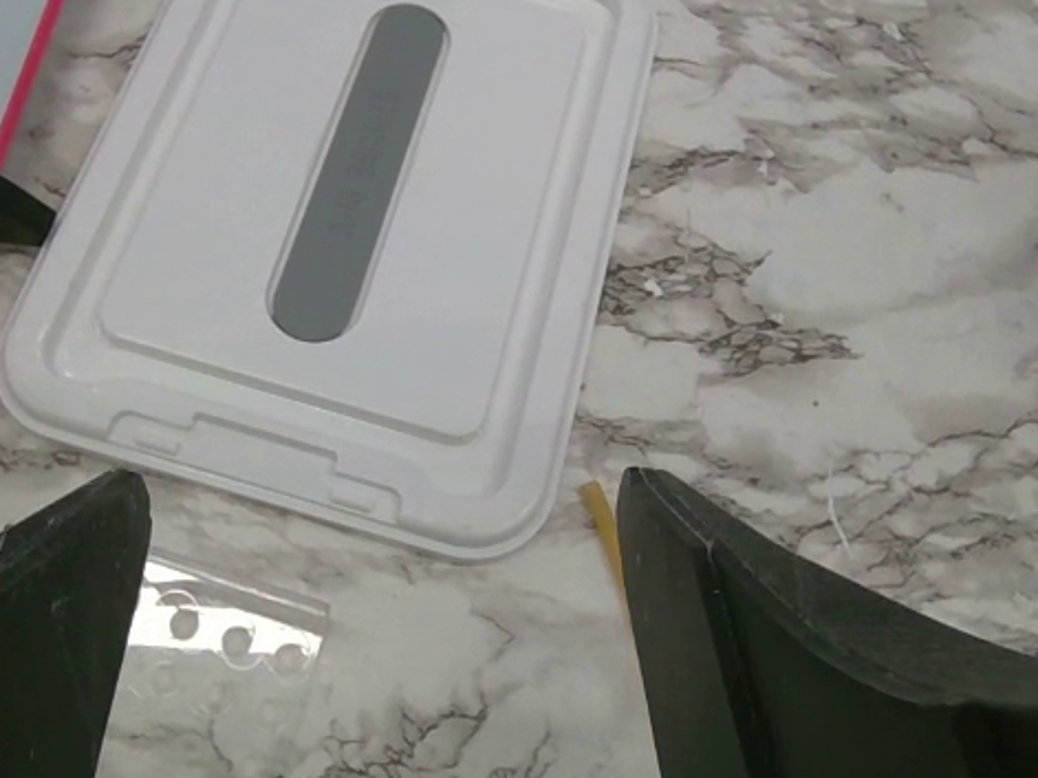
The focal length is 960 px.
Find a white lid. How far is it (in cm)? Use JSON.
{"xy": [305, 314], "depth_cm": 36.7}
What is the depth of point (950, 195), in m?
0.44
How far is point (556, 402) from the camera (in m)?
0.37
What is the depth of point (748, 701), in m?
0.09
